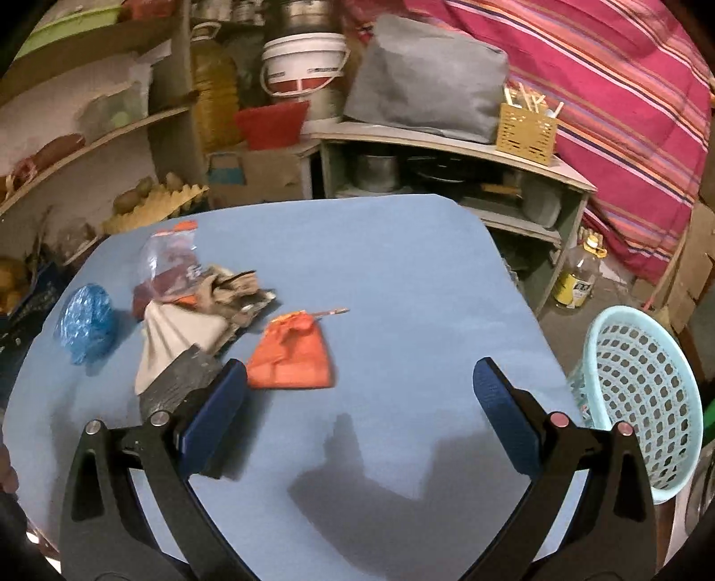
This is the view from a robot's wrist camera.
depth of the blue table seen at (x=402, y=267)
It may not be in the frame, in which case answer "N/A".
About 305 mm from the camera.
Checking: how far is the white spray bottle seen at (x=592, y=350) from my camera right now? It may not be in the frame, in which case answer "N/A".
N/A
